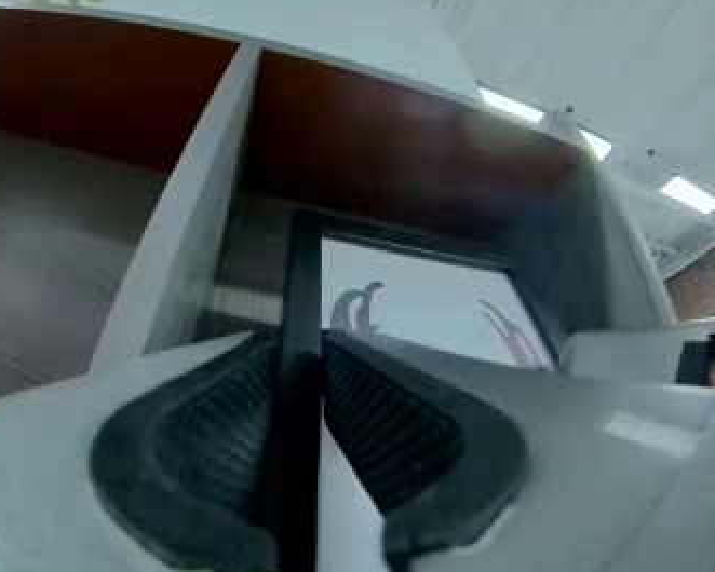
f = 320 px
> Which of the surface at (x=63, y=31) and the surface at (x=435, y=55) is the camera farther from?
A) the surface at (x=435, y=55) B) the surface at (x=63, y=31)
A)
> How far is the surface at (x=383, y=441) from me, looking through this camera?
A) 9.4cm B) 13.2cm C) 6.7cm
A)
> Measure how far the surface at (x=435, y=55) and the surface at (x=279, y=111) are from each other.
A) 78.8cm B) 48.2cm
B)
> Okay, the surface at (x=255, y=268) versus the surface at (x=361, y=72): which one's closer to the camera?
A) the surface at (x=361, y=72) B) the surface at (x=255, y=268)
A)
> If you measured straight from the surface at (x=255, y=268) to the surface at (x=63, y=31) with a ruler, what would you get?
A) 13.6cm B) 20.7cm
B)
